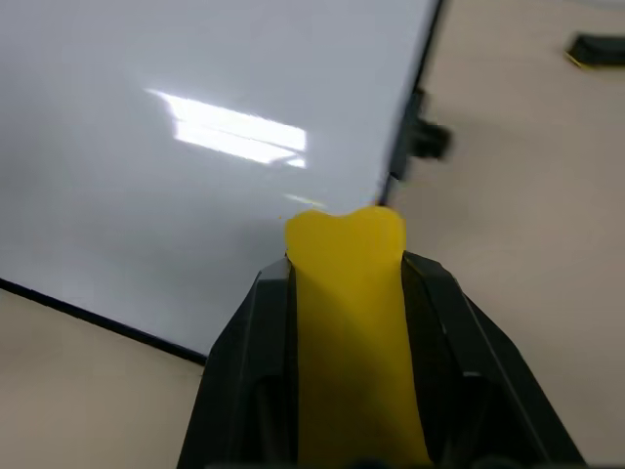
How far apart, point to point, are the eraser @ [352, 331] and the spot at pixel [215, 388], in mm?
36 mm

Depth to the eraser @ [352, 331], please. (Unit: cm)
8.7 cm

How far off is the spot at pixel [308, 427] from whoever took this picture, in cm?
8.0 cm

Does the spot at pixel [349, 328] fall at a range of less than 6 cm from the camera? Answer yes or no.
no

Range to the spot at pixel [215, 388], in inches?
2.4 in

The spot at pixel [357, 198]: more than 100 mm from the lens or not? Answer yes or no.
yes

